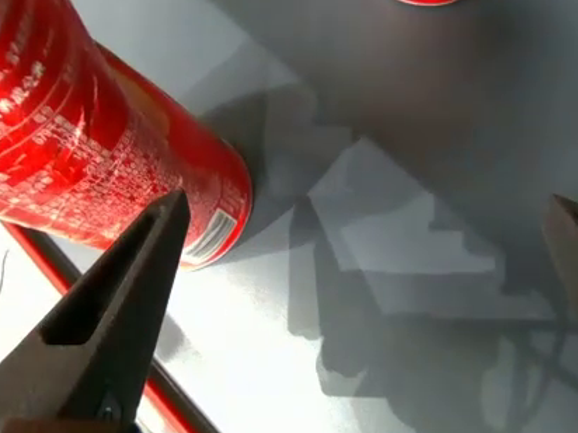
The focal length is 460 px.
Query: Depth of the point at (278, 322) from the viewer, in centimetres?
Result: 22.7 centimetres
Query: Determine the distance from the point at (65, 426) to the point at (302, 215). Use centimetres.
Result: 17.7 centimetres
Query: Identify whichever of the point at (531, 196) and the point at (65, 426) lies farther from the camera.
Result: the point at (531, 196)
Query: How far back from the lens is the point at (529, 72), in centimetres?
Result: 24.0 centimetres
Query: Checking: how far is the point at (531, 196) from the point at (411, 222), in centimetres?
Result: 6.2 centimetres
